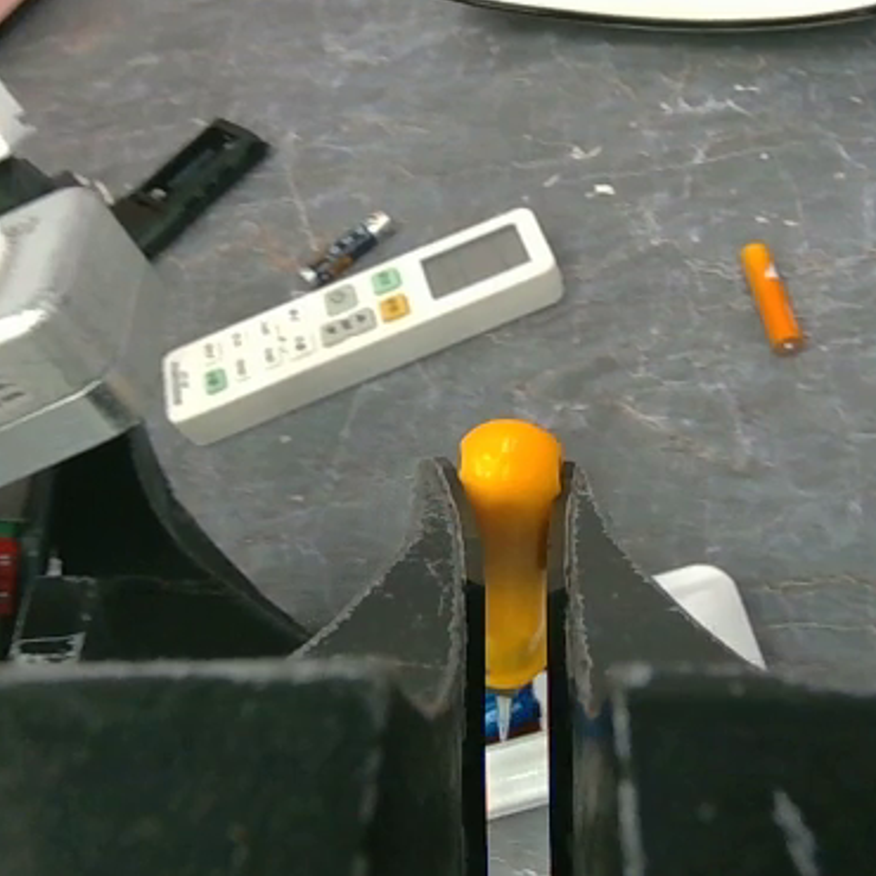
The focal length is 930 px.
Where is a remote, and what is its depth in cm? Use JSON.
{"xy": [486, 275], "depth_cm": 33.0}
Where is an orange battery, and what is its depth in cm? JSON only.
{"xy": [765, 287], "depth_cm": 31.1}
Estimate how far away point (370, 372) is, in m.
0.34
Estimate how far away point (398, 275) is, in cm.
33.9
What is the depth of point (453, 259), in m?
0.34
